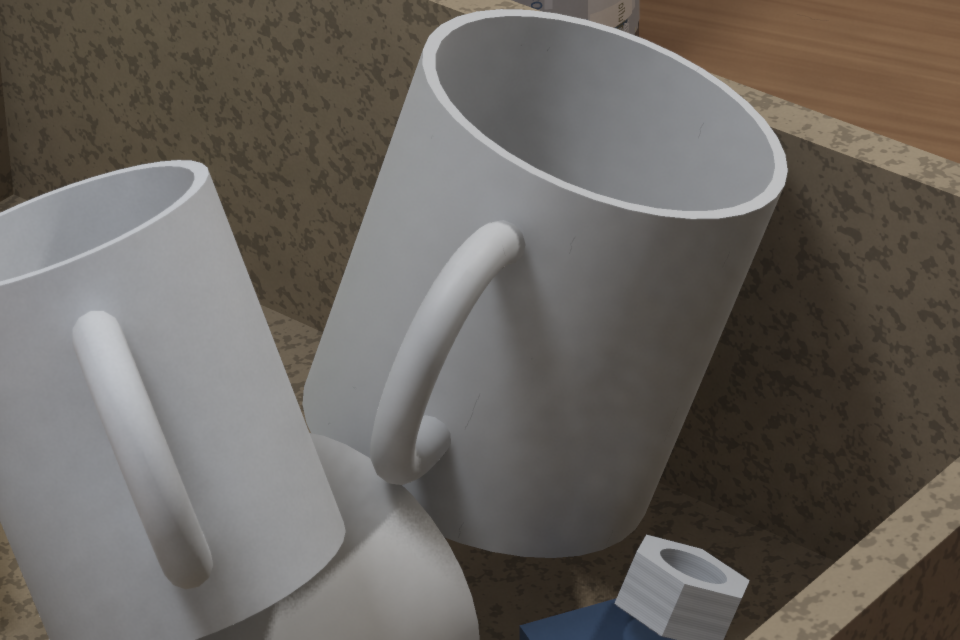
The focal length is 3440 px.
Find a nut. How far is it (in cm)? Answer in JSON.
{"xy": [681, 591], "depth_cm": 76.4}
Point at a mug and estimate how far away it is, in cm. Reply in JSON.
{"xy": [108, 373], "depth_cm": 65.0}
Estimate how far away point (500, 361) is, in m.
0.76
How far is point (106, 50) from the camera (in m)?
0.96
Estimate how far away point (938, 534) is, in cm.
67.7
